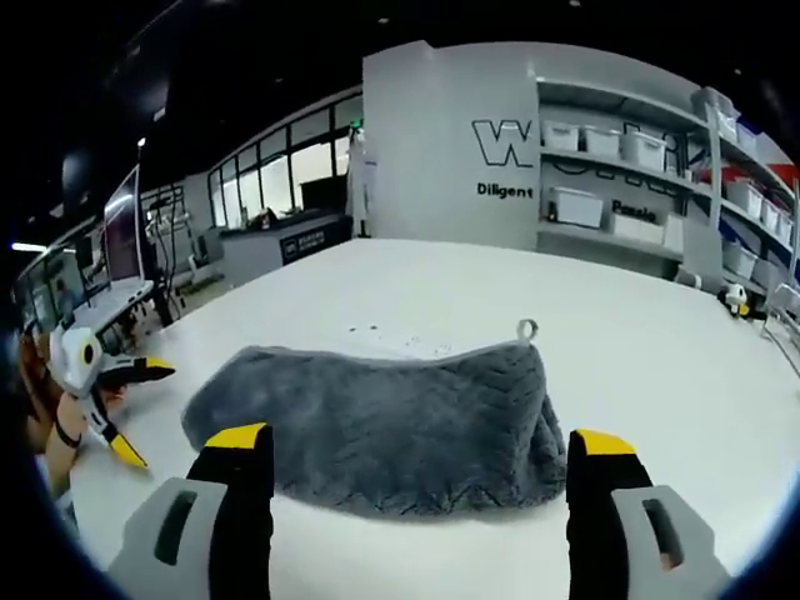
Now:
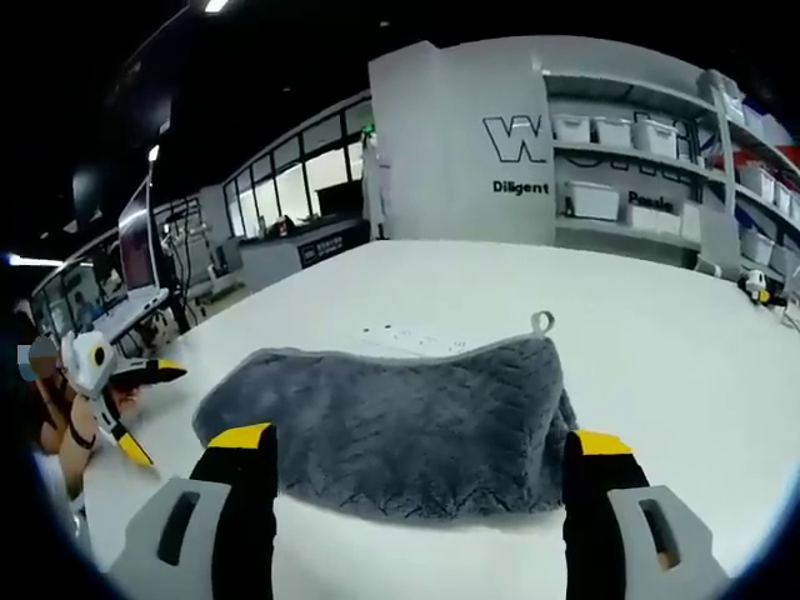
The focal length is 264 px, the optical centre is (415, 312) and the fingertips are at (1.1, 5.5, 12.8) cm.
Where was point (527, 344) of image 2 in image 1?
[513, 351]
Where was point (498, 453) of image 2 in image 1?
[488, 452]
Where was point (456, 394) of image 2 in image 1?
[445, 396]
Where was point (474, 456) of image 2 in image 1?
[465, 456]
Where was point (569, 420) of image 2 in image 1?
[551, 423]
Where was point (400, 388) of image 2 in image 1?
[390, 389]
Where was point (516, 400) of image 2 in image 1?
[504, 404]
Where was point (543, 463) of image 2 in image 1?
[529, 462]
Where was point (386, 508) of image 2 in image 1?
[383, 505]
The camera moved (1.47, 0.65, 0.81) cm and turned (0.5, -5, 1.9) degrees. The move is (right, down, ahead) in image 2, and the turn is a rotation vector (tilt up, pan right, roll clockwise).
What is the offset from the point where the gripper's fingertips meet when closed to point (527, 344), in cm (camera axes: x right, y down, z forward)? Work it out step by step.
Same point in image 1: (513, 351)
Lens distortion: too large to triangulate
Estimated depth: about 21.7 cm
Right of the camera: about 9.8 cm
Down from the camera: about 2.8 cm
Offset = (right, down, depth) - fingertips = (9.8, 2.8, 21.7) - (1.1, 5.5, 12.8) = (8.7, -2.7, 8.9) cm
Between the fingers? no
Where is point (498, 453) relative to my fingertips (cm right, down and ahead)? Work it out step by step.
Same point in image 1: (488, 452)
Lens distortion: large, but it has little effect on this depth
Without the rotation = (488, 452) rotated by (-0.5, 5, -1.9) degrees = (519, 456)
Parallax in x = 519 - 498 = 21 px
Pixels from centre = 519 - 415 = 104 px
Depth = (focal length * move right - pixels from centre * move ahead) / parallax = (264 * 1.47 - 104 * 0.81) / 21 = (388.08 - 84.24) / 21 = 303.84 / 21 = 14.5 cm
Right of the camera: about 5.2 cm
Down from the camera: about 8.9 cm
Offset = (right, down, depth) - fingertips = (5.2, 8.9, 14.5) - (1.1, 5.5, 12.8) = (4.1, 3.4, 1.7) cm
Between the fingers? no
